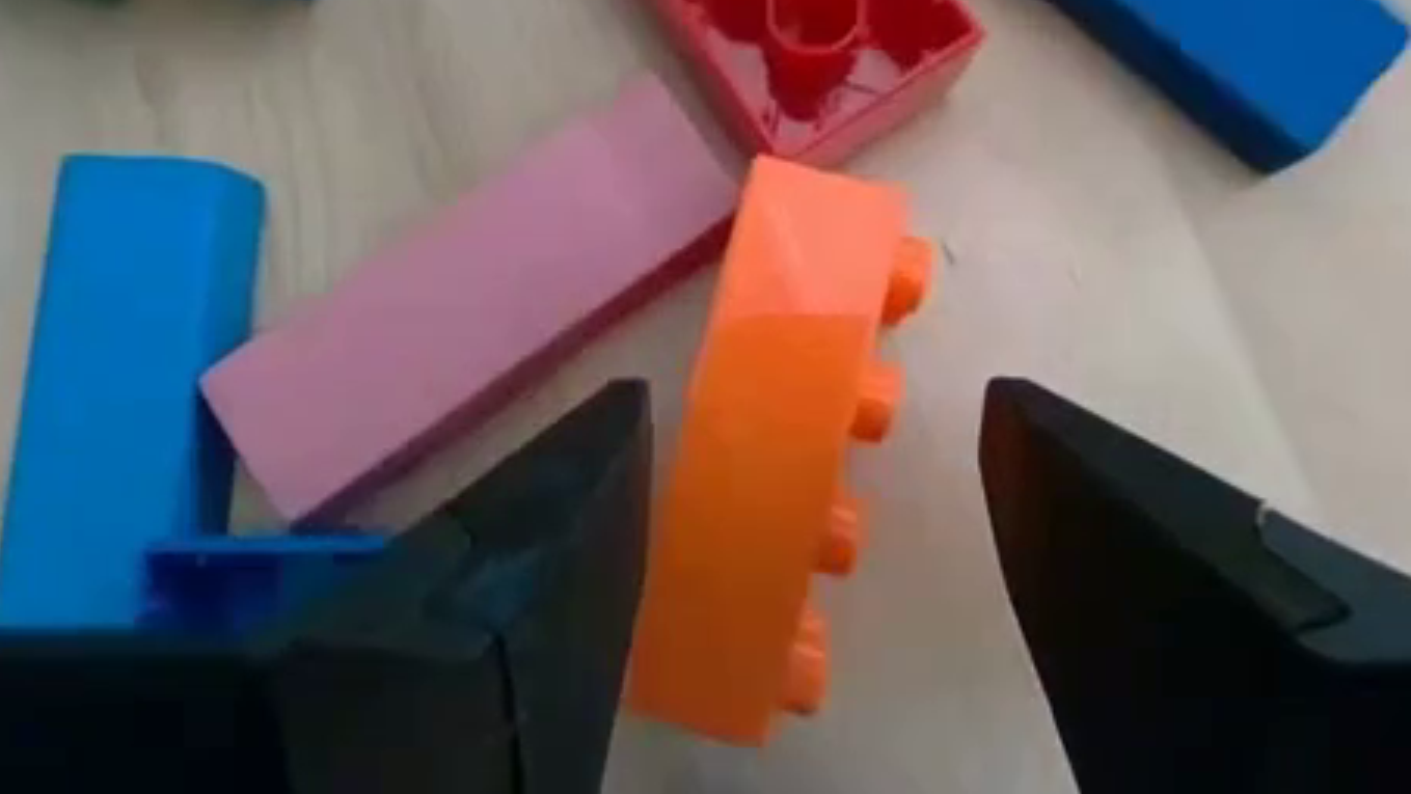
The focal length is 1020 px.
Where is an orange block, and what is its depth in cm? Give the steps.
Pixel: (780, 449)
Edges: (706, 737), (851, 179)
Size in the image = sqrt((851 - 706)^2 + (737 - 179)^2) = 577 px
True size ≈ 6.4 cm
Depth = focal length * true size / size in the image = 1020 * 6.4 / 577 = 11.3 cm
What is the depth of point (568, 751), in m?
0.07
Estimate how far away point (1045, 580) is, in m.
0.10
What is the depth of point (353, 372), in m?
0.13
